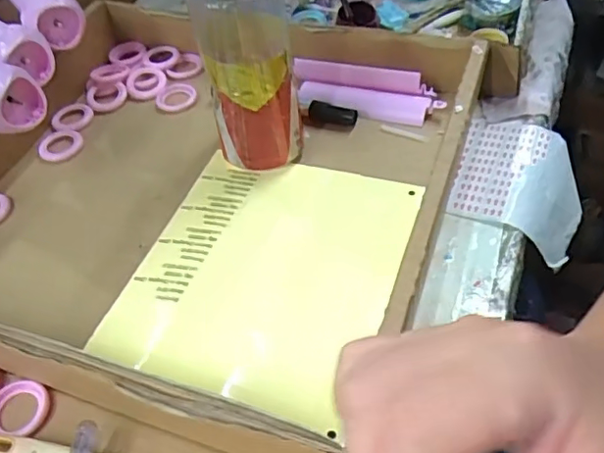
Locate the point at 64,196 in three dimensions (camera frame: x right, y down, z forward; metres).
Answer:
(-0.191, -0.024, 0.459)

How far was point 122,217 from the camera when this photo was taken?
0.44m

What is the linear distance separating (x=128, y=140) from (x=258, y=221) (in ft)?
0.53

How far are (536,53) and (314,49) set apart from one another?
0.664 feet

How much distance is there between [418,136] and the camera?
46.6 cm

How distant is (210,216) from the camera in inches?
16.26

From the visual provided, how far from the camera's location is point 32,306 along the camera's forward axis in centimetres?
39.4

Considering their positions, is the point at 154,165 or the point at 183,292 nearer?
the point at 183,292

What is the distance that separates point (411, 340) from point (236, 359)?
0.19m

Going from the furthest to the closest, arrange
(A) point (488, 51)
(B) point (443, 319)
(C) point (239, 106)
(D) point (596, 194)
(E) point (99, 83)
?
(D) point (596, 194) → (E) point (99, 83) → (A) point (488, 51) → (C) point (239, 106) → (B) point (443, 319)

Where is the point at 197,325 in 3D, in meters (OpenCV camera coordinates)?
(-0.064, 0.060, 0.351)

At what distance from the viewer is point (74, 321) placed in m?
0.39

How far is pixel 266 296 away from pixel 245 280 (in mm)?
18

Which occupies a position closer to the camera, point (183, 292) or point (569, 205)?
point (183, 292)

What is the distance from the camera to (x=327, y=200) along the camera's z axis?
0.42 m

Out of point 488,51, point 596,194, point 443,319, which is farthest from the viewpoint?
point 596,194

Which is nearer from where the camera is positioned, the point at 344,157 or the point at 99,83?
the point at 344,157

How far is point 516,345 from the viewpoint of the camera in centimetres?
15.2

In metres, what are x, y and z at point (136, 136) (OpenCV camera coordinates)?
(-0.143, -0.078, 0.496)

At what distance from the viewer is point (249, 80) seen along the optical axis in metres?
0.39

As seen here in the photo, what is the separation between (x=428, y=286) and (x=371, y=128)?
15.5 centimetres

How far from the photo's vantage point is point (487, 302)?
1.197 ft

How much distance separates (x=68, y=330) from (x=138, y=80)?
258 millimetres
